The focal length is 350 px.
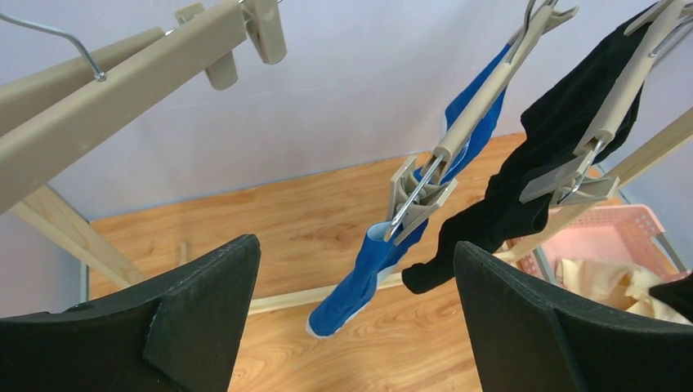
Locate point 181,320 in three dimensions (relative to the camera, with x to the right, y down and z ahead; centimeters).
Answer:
(-4.3, 3.0, 8.8)

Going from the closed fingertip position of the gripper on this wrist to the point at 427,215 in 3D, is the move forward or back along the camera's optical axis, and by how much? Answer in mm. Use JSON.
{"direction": "forward", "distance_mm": 23}

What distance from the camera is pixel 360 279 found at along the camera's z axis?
215 mm

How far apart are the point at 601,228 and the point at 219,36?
86.2 cm

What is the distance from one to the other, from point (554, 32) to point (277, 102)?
0.50m

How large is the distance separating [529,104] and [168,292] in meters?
0.87

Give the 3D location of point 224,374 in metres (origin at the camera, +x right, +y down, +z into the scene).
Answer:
(-0.043, 0.059, 0.117)

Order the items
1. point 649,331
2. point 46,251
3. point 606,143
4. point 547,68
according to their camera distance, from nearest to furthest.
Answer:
point 649,331, point 606,143, point 46,251, point 547,68

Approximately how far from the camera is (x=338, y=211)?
70.8 centimetres

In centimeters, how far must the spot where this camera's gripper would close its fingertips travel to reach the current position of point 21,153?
14.9

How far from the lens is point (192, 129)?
1.751ft

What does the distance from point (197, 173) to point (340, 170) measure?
11.22 inches

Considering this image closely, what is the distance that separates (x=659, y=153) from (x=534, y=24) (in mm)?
252

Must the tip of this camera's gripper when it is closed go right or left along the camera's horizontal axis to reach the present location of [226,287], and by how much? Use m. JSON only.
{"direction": "left", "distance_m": 0.041}

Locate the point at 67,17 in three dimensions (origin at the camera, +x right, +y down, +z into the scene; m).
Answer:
(-0.296, -0.189, 0.362)

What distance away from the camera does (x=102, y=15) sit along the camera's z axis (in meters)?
0.37

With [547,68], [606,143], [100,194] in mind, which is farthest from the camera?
[547,68]

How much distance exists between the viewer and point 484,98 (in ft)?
0.66

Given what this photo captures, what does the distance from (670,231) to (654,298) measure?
0.41 meters

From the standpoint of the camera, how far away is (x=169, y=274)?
0.10m

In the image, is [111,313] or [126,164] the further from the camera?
[126,164]

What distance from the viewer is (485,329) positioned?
0.11 metres

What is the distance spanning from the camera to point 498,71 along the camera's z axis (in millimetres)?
219

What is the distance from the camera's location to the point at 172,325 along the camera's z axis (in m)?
0.08

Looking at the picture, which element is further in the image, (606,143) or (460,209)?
(460,209)

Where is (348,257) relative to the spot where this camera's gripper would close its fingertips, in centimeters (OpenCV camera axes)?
(-0.7, 9.0, 51.1)

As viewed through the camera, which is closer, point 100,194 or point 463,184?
point 100,194
